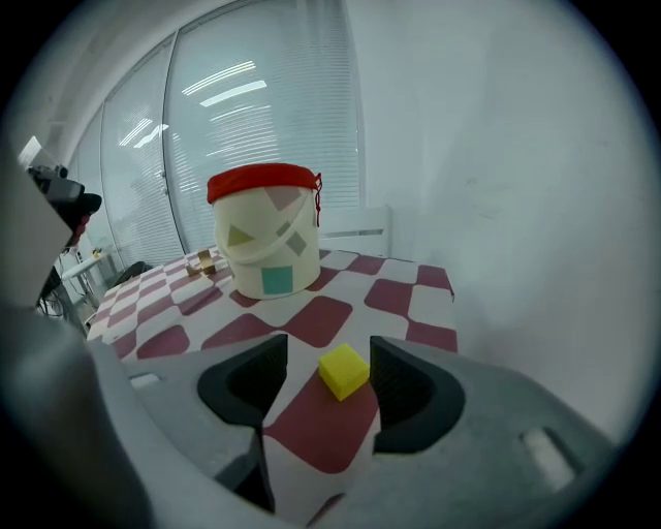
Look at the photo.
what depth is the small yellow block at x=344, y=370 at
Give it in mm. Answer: About 107 mm.
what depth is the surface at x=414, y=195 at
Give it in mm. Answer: About 658 mm.
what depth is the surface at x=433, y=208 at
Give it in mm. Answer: About 589 mm.
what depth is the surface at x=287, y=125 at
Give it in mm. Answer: About 566 mm.
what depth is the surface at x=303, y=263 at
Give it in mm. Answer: About 250 mm.
